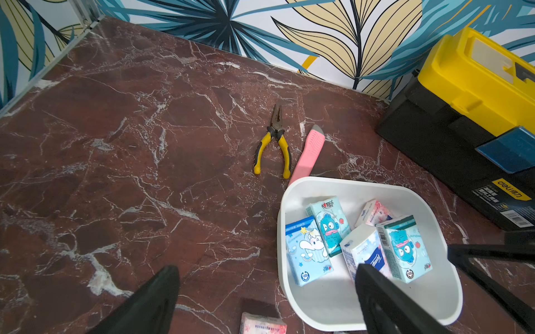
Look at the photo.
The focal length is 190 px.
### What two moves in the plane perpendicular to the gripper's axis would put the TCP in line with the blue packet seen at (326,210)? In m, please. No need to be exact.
right 0.09 metres and down 0.10 metres

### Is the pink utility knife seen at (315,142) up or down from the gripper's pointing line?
down

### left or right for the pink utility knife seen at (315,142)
right

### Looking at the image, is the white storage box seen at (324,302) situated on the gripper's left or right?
right

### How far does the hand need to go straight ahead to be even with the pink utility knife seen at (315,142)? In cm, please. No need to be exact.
28 centimetres

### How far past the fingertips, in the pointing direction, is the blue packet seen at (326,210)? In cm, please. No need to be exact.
16 centimetres

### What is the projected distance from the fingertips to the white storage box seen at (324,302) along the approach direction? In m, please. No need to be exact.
0.09 metres

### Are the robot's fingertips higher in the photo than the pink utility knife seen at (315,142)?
no

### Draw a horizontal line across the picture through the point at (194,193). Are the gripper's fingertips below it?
yes

